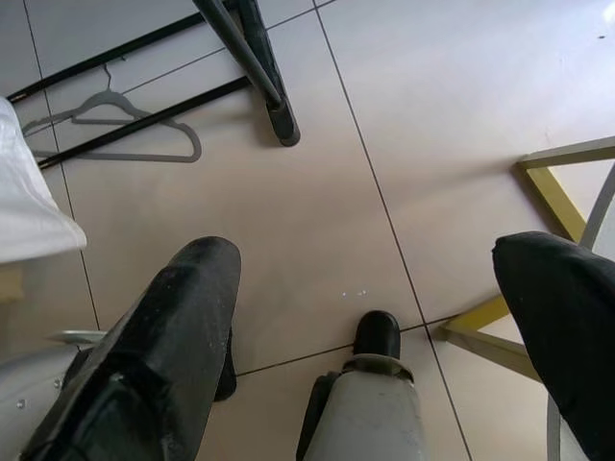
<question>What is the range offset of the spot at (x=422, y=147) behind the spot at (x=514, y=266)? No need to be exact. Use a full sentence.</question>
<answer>The camera's distance to the spot at (x=422, y=147) is greater than its distance to the spot at (x=514, y=266) by 21 in.</answer>
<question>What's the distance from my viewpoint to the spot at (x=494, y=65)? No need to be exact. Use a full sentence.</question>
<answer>The spot at (x=494, y=65) has a depth from the camera of 24 in.</answer>
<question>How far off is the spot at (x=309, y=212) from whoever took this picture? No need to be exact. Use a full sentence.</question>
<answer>The z-distance from the camera to the spot at (x=309, y=212) is 26 in.</answer>
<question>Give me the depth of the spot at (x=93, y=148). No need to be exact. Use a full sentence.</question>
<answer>Looking through the camera, the spot at (x=93, y=148) is about 28 in away.</answer>
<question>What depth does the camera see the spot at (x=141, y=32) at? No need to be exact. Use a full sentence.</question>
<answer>Relative to the camera, the spot at (x=141, y=32) sits at a depth of 27 in.</answer>
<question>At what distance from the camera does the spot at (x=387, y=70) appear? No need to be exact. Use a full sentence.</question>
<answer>Along the camera's viewing axis, the spot at (x=387, y=70) is 25 in out.</answer>
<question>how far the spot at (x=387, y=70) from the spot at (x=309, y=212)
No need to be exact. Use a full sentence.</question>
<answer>The 3D distance between the spot at (x=387, y=70) and the spot at (x=309, y=212) comes to 11 in.</answer>
